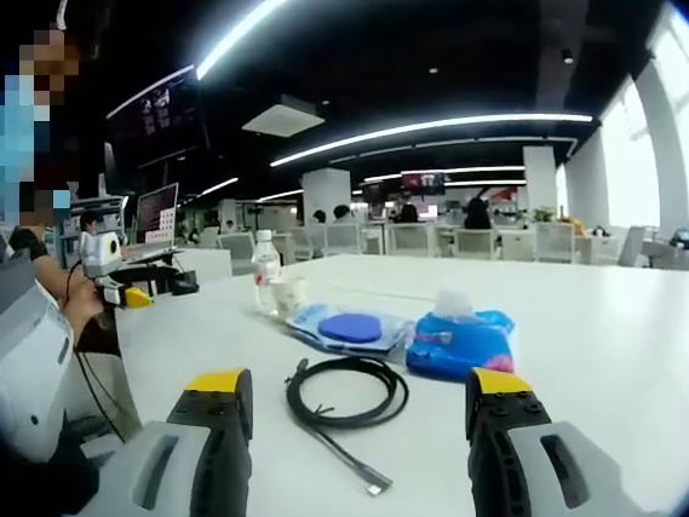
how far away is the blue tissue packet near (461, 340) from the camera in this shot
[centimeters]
28
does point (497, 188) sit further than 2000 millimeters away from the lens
Yes
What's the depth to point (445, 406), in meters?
0.22
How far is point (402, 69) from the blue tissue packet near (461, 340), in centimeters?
334
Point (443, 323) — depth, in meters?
0.30
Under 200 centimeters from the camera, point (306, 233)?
No
